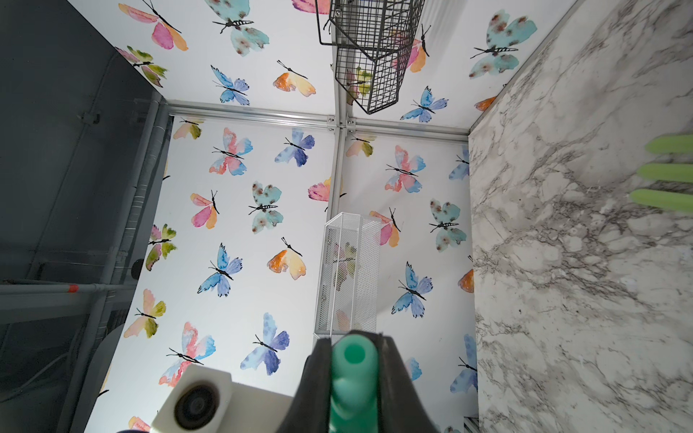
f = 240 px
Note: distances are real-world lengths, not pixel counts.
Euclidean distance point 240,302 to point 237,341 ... 3.6 inches
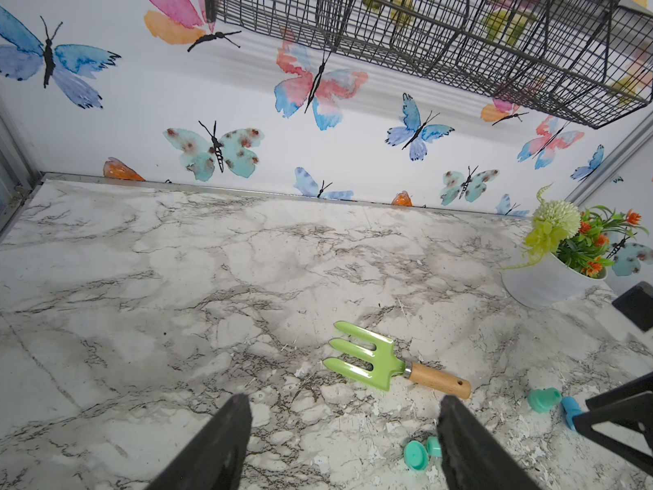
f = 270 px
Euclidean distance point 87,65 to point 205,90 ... 5.4 inches
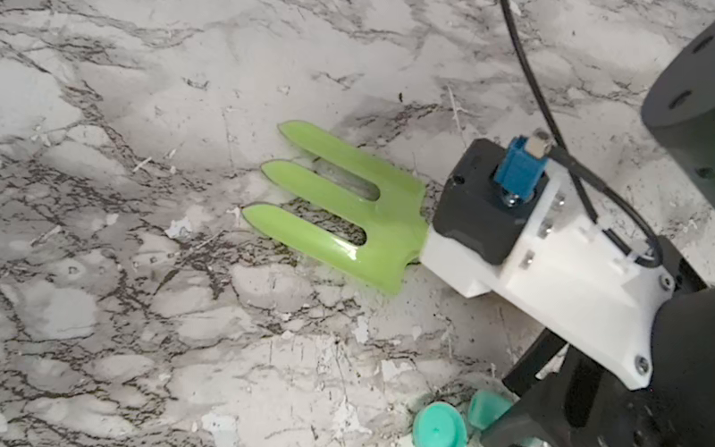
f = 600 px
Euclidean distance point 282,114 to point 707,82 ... 9.1 inches
